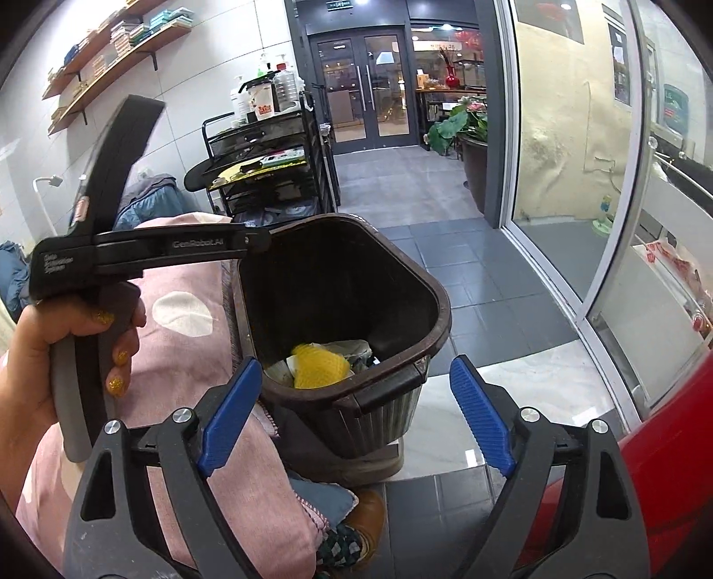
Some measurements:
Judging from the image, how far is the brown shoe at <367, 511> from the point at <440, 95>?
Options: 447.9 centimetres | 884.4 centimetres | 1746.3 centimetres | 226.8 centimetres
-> 447.9 centimetres
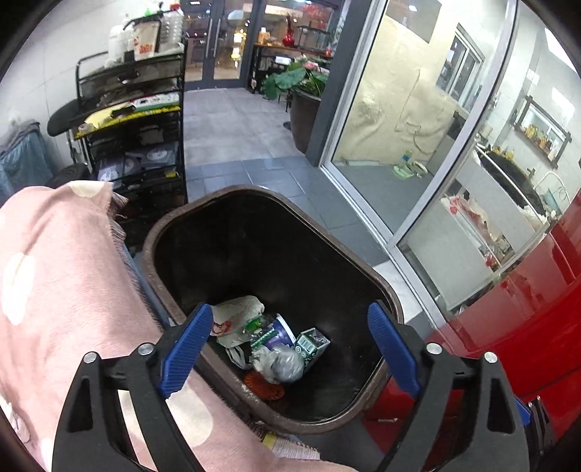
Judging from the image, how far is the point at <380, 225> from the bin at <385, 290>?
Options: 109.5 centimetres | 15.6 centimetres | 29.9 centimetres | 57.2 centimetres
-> 109.5 centimetres
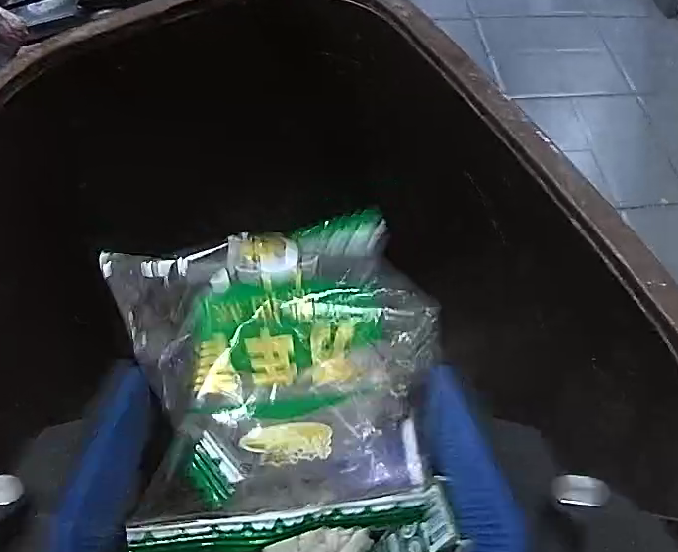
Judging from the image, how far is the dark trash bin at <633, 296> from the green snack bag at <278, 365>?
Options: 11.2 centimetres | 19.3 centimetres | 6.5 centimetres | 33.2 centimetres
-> 11.2 centimetres
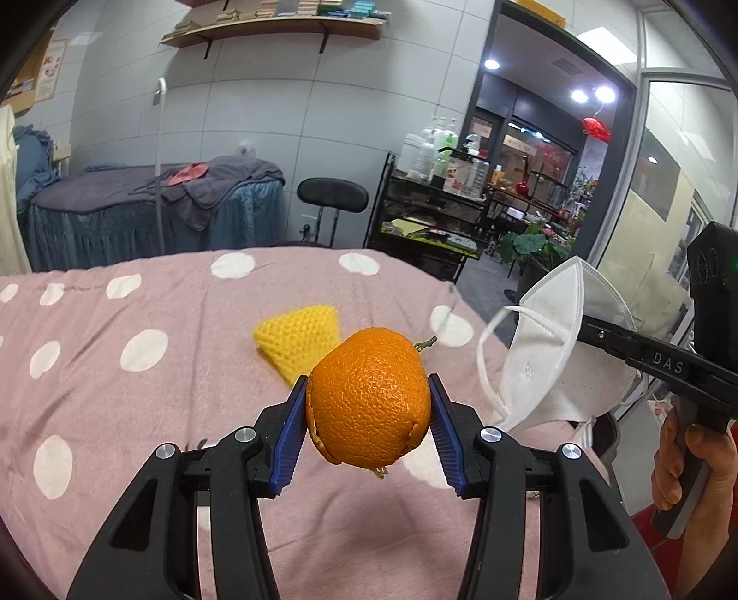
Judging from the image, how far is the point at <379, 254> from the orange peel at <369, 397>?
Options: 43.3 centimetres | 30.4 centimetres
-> 43.3 centimetres
